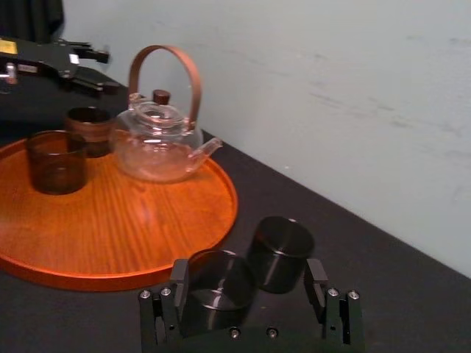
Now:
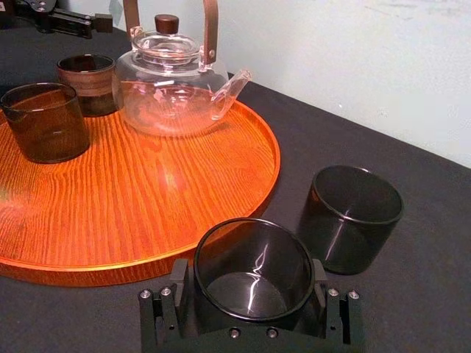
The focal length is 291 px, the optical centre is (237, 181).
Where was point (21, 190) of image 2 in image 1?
[33, 215]
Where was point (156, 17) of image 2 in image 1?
[154, 91]
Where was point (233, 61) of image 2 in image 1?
[207, 121]
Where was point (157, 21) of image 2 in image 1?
[154, 95]
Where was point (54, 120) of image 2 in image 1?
[67, 162]
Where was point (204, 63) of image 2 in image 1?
[187, 130]
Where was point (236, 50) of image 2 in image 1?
[209, 112]
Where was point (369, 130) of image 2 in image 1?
[306, 188]
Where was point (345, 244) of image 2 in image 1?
[275, 269]
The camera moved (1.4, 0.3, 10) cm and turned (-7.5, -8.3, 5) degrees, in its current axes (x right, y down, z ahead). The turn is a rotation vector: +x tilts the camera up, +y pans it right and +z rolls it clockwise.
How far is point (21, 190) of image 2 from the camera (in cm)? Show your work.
In image 1: (33, 215)
Lens distortion: small
With the camera's turn undone = (33, 215) rotated by (7.5, 8.3, -5) degrees = (94, 190)
Parallax in x = 94 - 21 = 73 px
Pixels from centre = 94 - 237 = -143 px
Depth = (focal length * move right - pixels from centre * move ahead) / parallax = (291 * 1.4 - (-143) * 10) / 73 = (407.4 - (-1430)) / 73 = 1837.4 / 73 = 25.2 cm
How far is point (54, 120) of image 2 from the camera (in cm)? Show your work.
In image 1: (67, 162)
Lens distortion: small
With the camera's turn undone = (67, 162) rotated by (7.5, 8.3, -5) degrees = (115, 138)
Parallax in x = 115 - 54 = 61 px
Pixels from centre = 115 - 237 = -122 px
Depth = (focal length * move right - pixels from centre * move ahead) / parallax = (291 * 1.4 - (-122) * 10) / 61 = (407.4 - (-1220)) / 61 = 1627.4 / 61 = 26.7 cm
